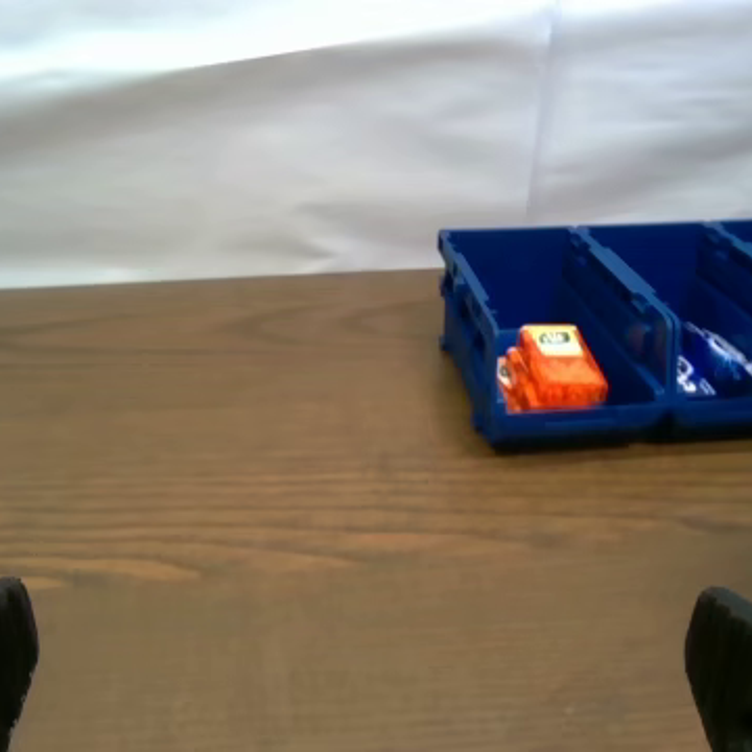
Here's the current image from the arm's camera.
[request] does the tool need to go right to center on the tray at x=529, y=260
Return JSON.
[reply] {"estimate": true}
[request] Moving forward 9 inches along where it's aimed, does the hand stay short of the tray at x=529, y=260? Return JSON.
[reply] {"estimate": true}
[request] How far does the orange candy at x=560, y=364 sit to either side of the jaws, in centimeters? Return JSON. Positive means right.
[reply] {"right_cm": 10.4}
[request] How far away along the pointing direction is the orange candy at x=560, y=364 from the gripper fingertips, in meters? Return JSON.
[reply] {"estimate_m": 0.286}
